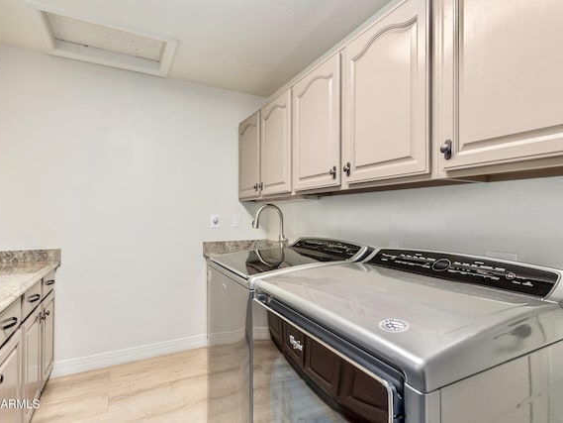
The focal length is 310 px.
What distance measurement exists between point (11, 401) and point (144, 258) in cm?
129

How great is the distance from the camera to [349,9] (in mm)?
1740

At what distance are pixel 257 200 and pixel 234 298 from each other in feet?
4.75

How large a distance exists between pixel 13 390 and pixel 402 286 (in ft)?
5.86

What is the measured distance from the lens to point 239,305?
1358 mm

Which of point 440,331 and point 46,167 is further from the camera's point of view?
point 46,167

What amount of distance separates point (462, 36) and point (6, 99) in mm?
2772

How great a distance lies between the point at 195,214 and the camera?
277 centimetres

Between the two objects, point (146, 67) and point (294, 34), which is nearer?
point (294, 34)

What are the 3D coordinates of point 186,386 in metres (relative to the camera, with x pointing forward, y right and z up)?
(2.19, -0.68, -1.25)

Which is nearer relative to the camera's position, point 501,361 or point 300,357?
point 501,361

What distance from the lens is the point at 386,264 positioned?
135cm

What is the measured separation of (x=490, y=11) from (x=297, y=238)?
6.27ft

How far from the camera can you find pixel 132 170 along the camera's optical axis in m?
2.55

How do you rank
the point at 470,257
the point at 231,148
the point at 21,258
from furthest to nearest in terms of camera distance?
1. the point at 231,148
2. the point at 21,258
3. the point at 470,257

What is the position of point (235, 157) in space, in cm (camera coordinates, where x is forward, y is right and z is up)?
(292, -43, 52)

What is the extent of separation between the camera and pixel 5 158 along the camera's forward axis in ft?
7.08

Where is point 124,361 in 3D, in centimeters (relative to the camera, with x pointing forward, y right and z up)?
(251, -128, -122)

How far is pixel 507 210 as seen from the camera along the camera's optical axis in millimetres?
1156

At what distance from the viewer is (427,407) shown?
0.55 m

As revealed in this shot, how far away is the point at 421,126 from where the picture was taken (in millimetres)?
1102

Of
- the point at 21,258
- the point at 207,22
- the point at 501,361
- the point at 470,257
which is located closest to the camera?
the point at 501,361

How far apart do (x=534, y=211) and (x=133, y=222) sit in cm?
259
